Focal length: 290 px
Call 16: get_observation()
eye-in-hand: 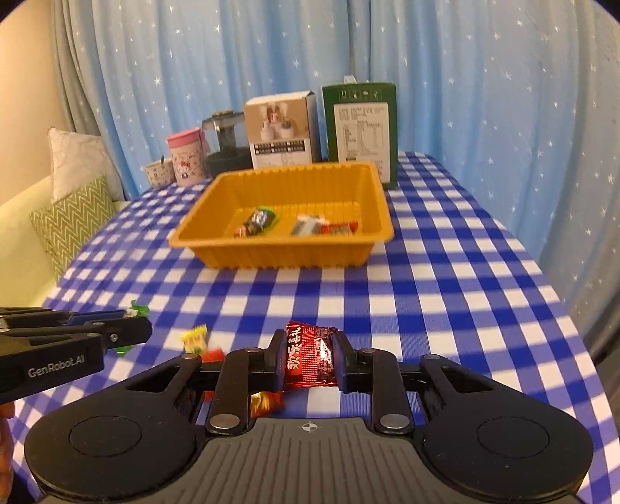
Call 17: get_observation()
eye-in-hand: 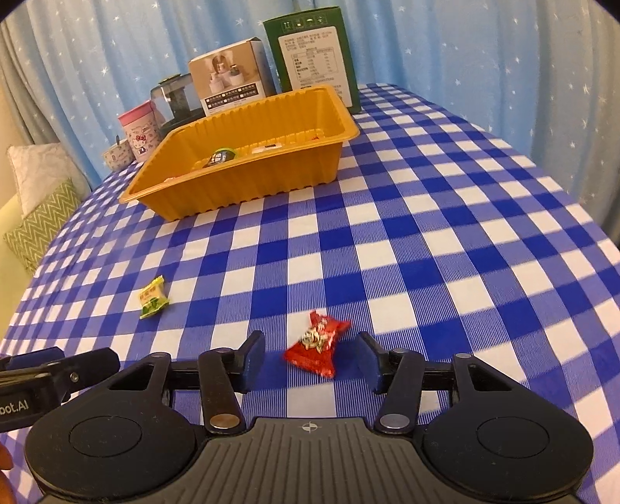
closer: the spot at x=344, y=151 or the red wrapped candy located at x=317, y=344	The red wrapped candy located at x=317, y=344
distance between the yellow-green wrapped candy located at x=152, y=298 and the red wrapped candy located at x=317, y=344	15 cm
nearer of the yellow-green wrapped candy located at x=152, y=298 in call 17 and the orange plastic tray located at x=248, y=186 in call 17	The yellow-green wrapped candy
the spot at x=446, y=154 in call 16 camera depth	73 cm
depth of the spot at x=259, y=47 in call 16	68 cm
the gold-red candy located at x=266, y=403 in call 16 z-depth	22 cm
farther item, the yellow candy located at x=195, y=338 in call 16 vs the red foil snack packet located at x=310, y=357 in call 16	The yellow candy
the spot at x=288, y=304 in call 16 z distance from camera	32 cm
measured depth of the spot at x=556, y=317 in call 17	14 cm
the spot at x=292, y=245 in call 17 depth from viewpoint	25 cm
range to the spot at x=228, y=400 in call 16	6 cm
